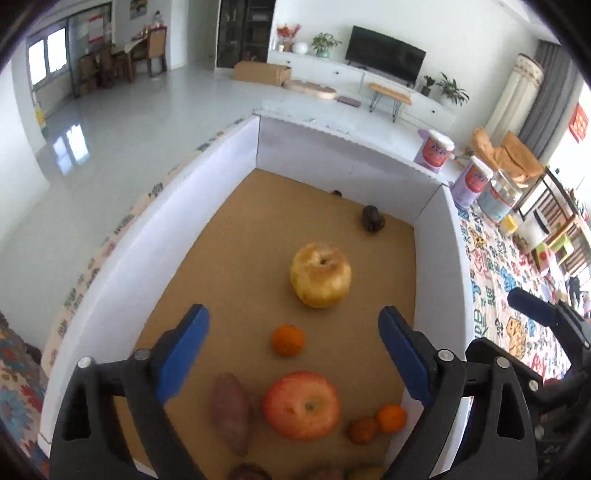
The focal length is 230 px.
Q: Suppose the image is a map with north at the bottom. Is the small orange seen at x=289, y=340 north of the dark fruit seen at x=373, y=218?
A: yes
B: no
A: A
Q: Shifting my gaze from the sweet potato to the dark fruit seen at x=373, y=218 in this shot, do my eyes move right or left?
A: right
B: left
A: A
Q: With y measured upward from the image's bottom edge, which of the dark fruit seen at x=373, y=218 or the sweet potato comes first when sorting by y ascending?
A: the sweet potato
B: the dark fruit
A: A
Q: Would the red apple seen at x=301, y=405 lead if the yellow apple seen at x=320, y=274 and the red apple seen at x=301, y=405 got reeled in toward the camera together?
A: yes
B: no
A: A
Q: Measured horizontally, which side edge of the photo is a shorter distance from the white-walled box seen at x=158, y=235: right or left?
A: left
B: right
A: A
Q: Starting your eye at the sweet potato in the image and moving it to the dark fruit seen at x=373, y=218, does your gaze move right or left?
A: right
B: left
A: A
